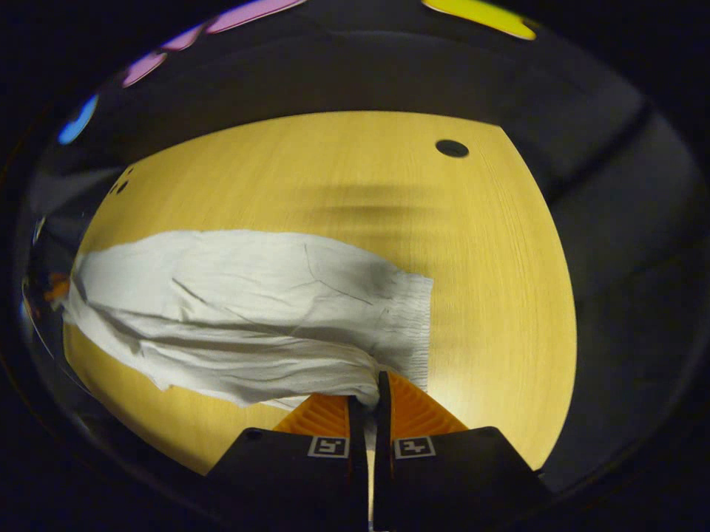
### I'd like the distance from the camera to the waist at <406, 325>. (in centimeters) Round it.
19 cm.

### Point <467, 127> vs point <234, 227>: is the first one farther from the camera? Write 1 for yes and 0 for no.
1

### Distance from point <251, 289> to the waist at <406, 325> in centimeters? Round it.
15 cm.

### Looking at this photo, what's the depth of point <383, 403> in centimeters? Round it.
9 cm.

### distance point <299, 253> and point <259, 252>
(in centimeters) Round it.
4 cm.

